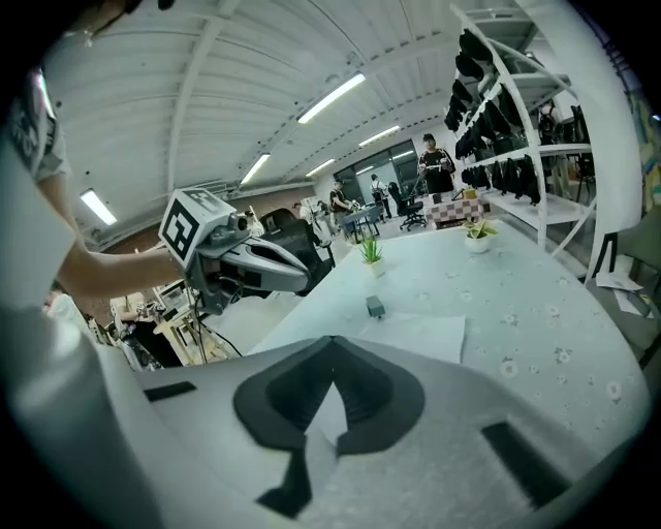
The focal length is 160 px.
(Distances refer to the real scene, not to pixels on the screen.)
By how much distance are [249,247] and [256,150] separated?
3.96 meters

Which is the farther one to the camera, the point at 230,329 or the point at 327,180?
the point at 327,180

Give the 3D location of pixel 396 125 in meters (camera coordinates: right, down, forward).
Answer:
(1.731, -3.645, 3.283)

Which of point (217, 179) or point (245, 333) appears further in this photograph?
point (217, 179)

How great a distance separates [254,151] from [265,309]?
3367 millimetres

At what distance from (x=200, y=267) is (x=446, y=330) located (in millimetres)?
334

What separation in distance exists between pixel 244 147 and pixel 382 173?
4343 millimetres

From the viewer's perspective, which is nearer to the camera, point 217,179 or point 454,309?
point 454,309

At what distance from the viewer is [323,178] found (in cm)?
498.8

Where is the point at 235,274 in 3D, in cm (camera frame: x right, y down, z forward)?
(-11.7, 1.8, 17.0)

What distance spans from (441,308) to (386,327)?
0.334 ft

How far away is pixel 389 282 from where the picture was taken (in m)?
0.38

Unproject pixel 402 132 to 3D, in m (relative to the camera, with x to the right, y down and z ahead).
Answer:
(2.349, -4.264, 4.121)

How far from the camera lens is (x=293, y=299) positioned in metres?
2.33

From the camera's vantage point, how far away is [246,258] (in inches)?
6.59

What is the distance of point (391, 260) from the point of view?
1.579ft

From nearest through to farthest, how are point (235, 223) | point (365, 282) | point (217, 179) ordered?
point (235, 223)
point (365, 282)
point (217, 179)

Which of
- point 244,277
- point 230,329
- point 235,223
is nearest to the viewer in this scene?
point 244,277

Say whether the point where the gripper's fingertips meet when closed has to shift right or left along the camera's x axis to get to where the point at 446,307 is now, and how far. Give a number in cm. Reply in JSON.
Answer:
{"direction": "right", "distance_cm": 20.3}

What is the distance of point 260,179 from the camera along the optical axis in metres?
4.46

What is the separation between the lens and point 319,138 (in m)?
3.51

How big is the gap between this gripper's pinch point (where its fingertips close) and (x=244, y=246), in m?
0.16

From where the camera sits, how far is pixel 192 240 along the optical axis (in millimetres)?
133

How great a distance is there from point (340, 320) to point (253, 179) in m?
5.40

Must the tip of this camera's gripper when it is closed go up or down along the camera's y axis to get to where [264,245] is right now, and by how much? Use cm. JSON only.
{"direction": "up", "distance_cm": 7.3}

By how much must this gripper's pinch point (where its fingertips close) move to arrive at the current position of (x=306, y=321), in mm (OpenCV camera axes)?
(-56, 97, 248)

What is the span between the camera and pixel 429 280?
315mm
